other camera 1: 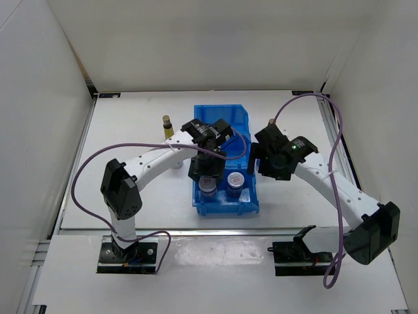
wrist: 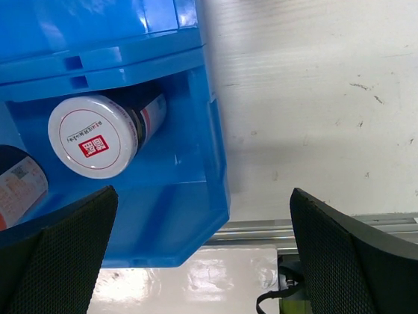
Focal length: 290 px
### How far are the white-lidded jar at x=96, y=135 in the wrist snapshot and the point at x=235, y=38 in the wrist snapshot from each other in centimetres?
14.4 cm

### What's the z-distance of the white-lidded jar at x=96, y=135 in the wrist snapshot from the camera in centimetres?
20.1 cm

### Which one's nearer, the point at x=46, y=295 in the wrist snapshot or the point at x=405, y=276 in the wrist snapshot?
The point at x=405, y=276 in the wrist snapshot

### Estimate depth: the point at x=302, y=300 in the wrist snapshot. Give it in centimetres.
37.3 cm

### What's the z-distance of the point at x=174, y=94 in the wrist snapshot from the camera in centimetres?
28.0 cm

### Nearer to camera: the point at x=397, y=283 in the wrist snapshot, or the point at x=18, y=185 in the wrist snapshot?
The point at x=397, y=283 in the wrist snapshot

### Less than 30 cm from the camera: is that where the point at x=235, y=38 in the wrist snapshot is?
Yes

